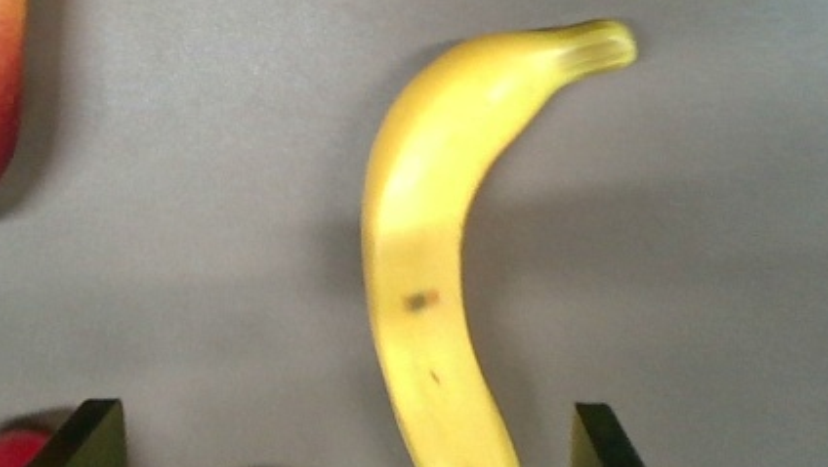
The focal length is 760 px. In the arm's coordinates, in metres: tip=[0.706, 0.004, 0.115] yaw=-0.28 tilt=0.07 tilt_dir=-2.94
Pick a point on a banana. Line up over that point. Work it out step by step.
Banana: pixel (446, 268)
Spot straight below the gripper: (378, 319)
Offset right in the picture ~ 0.023 m
Offset up in the picture ~ 0.016 m
Picture right, in the arm's axes = (cos(yaw), sin(yaw)) = (cos(-0.28), sin(-0.28)) = (0.961, -0.276)
Picture up, in the arm's axes = (-sin(yaw), cos(yaw)) = (0.276, 0.961)
Move = offset right * picture right + offset up * picture up = 0.023 * (0.961, -0.276) + 0.016 * (0.276, 0.961) = (0.027, 0.009) m
New position = tip + move = (0.706, 0.004) + (0.027, 0.009) = (0.733, 0.013) m
Length of the move = sqrt(0.027**2 + 0.009**2) = 0.028 m
Already lined up (within 0.02 m)? 0.028 >= 0.02, so no
